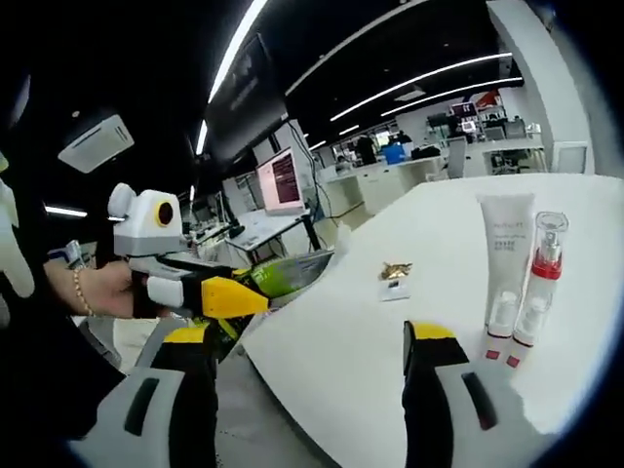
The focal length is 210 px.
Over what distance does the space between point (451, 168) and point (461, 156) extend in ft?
0.61

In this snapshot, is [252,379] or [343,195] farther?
[343,195]

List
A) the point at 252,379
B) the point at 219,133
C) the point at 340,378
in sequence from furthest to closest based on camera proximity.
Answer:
1. the point at 219,133
2. the point at 252,379
3. the point at 340,378

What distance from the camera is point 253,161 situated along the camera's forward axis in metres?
4.67

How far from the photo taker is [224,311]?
12.7 centimetres

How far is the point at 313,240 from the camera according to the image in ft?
3.08

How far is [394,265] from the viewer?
445 millimetres

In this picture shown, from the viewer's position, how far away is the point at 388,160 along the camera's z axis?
8.688 feet

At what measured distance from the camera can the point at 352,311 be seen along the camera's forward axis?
14.24 inches

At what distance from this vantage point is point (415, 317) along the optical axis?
278 mm

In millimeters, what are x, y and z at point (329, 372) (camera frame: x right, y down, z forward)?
(29, 200, 249)

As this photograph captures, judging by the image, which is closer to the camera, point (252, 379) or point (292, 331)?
point (252, 379)

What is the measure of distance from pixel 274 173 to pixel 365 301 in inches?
25.07

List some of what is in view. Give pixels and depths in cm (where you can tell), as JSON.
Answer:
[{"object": "white tube", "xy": [505, 283]}, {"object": "small gold packet", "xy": [395, 271], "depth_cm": 42.0}, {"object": "clear red-banded bottle", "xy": [539, 283]}]

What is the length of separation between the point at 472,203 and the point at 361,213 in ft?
9.90

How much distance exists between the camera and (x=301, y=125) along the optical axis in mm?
4930

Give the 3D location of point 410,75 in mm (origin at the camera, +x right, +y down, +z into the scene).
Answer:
(2275, -3566, 3156)

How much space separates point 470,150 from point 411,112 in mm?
3989
